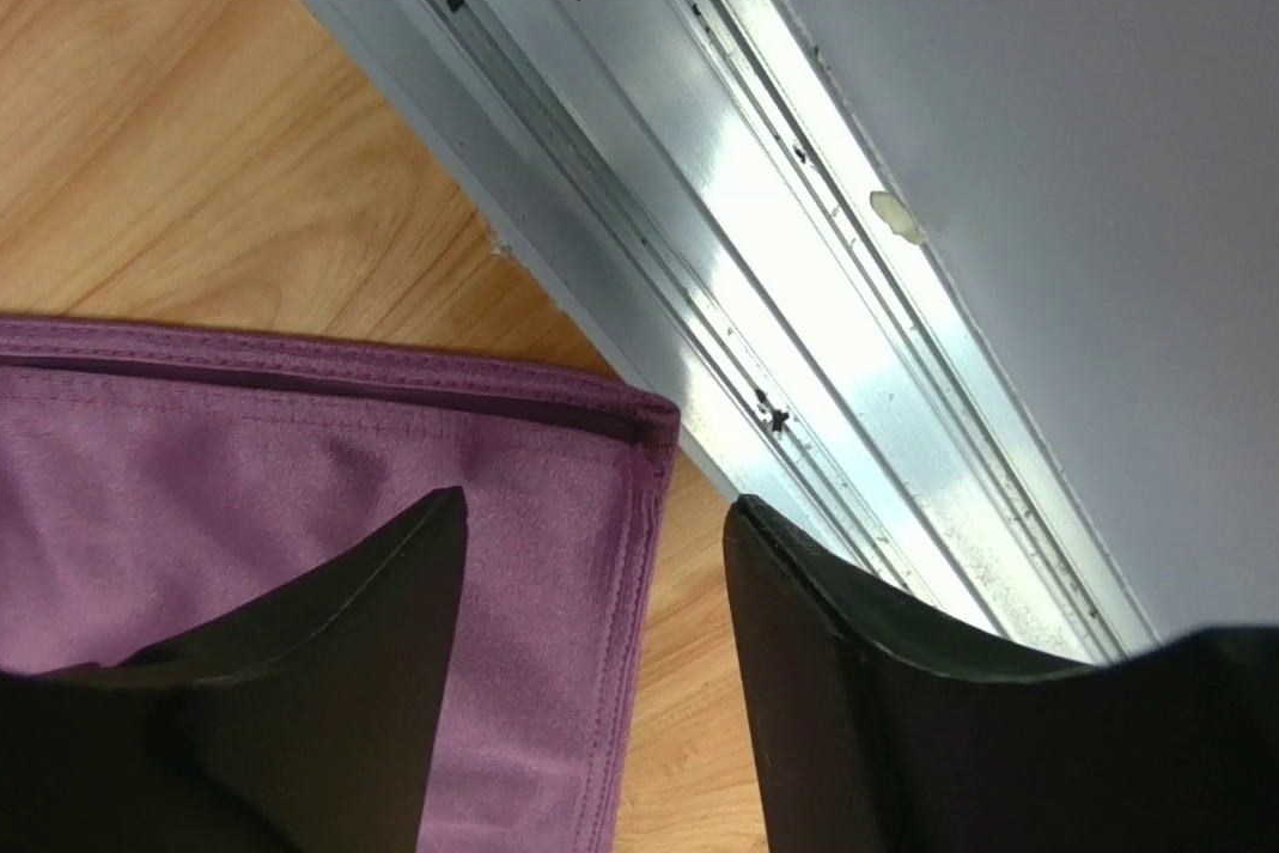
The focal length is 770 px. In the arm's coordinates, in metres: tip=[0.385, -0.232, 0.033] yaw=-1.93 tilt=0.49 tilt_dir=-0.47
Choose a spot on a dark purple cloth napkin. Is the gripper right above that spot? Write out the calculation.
Dark purple cloth napkin: at (108, 471)
Spot straight below the gripper: (589, 478)
Error right in the image: about -0.096 m
Error up in the image: about 0.007 m
Image right, in the arm's axes = (cos(yaw), sin(yaw)) = (cos(-1.93), sin(-1.93)) = (-0.352, -0.936)
Image up, in the arm's axes = (-sin(yaw), cos(yaw)) = (0.936, -0.352)
Move = error right * image right + error up * image up = -0.096 * (-0.352, -0.936) + 0.007 * (0.936, -0.352) = (0.040, 0.087) m
Target = tip + move = (0.385, -0.232) + (0.040, 0.087) = (0.425, -0.145) m
Distance to move = sqrt(0.040^2 + 0.087^2) = 0.096 m
Lined up (within 0.02 m)? 0.096 >= 0.02, so no
